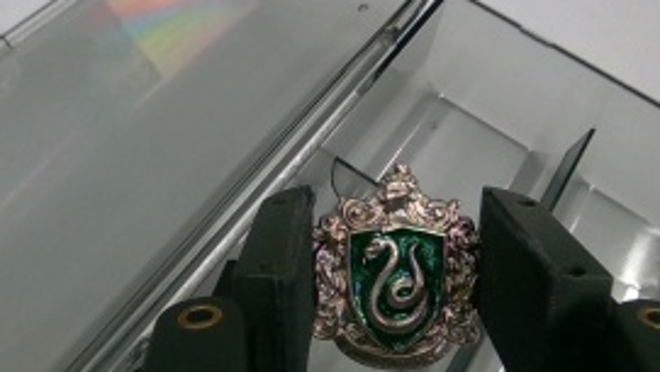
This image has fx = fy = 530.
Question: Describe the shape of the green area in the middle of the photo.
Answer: It is shaped like a shield.

Question: What is the depth value of pixel (18, 220)?
Answer: ~0.164 metres

Question: What's the distance from my viewpoint to pixel (325, 64)?
Answer: ~0.201 metres

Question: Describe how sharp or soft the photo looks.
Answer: Slightly soft and low resolution

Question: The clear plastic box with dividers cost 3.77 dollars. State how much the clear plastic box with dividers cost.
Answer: The clear plastic box cost 3.77 dollars.

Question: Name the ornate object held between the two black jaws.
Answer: A metal crest badge

Question: Find the depth of the metal crest badge near (395, 271).
Answer: ~0.087 metres

Question: What is the direct line distance between pixel (325, 64) and the metal crest badge near (395, 271)?
Answer: ~0.130 metres

